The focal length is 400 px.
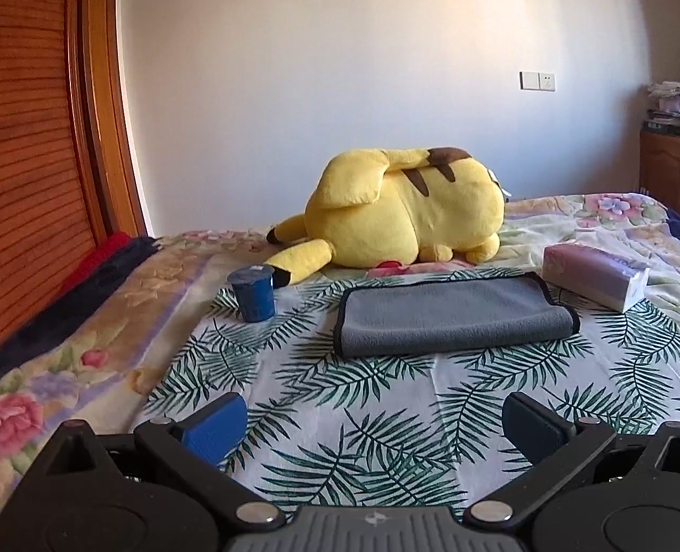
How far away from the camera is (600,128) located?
1469 mm

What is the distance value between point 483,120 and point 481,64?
10.05 inches

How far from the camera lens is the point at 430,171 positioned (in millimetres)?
710

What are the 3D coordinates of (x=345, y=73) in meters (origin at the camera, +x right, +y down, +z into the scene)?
(0.006, -0.852, 1.520)

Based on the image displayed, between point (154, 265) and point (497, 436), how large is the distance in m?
0.732

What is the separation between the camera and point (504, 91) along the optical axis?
148.2 cm

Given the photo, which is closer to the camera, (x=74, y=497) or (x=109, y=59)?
(x=74, y=497)

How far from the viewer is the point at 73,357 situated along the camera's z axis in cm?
47.2

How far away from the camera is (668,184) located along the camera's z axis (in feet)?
4.220

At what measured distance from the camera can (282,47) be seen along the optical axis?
1.489 m

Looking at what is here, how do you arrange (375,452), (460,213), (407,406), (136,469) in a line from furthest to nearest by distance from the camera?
(460,213), (407,406), (375,452), (136,469)

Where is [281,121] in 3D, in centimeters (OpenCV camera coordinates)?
(-26.1, -66.9, 161.8)

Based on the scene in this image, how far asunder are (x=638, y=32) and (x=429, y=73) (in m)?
1.129

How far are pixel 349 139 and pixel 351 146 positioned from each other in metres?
0.033

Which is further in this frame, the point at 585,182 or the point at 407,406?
the point at 585,182

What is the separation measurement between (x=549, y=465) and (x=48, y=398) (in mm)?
525

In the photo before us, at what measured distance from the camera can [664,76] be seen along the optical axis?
1.287 m

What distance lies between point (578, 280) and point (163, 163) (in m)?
1.786

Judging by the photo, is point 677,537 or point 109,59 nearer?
point 677,537

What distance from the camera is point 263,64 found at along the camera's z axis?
1521 millimetres

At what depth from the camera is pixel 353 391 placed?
38.0 centimetres

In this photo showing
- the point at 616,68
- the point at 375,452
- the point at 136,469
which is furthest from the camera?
the point at 616,68

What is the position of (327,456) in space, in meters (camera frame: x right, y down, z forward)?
(-0.012, 0.149, 0.306)
